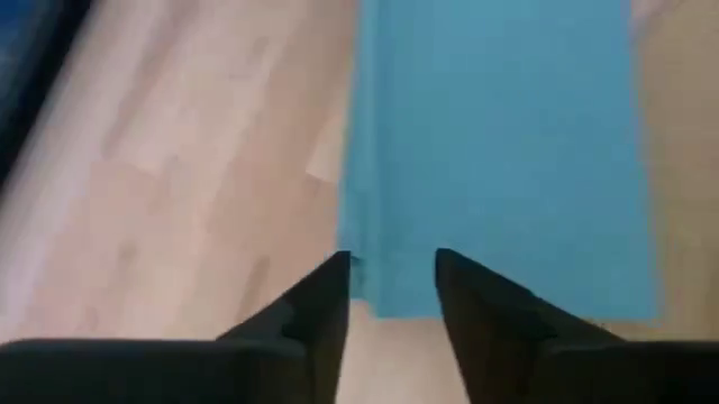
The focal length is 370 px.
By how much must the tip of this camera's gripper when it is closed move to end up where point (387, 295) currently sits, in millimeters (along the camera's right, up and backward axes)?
(1, -21, -54)

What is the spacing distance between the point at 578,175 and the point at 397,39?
10.5cm

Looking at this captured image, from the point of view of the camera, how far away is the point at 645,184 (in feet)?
0.49

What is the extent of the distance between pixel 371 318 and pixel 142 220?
5.56 inches

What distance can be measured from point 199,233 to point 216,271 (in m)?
0.02

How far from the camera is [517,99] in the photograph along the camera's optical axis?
0.540 ft

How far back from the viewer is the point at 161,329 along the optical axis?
0.627 feet

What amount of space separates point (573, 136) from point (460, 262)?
0.329 feet

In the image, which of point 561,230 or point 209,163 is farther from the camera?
point 209,163

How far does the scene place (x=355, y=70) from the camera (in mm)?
189

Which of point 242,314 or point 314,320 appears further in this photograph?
point 242,314

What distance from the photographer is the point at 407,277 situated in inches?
6.40

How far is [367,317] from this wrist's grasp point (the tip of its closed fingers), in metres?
0.07

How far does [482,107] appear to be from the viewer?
16.8cm

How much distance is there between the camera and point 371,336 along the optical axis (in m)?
0.17

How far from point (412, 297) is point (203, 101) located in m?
0.16

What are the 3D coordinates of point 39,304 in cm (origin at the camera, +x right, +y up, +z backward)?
(-18.9, -5.8, -21.1)

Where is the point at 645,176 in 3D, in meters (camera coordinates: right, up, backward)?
(0.117, 0.012, -0.149)

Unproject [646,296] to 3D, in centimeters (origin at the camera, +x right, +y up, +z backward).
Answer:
(11.1, -3.6, -14.0)

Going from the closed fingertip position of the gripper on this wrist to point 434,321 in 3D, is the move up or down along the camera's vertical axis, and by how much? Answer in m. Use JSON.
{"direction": "down", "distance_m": 0.032}

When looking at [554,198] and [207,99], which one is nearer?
[554,198]

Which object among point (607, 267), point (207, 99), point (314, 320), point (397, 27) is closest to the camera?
point (314, 320)

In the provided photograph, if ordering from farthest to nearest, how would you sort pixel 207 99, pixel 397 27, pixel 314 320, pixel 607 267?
pixel 207 99, pixel 397 27, pixel 607 267, pixel 314 320

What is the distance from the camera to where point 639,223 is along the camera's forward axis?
145mm

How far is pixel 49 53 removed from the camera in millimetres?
229

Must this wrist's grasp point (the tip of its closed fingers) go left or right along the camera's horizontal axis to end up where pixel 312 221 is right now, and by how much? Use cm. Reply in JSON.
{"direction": "left", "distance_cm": 3.5}

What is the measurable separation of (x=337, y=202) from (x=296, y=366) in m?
0.13
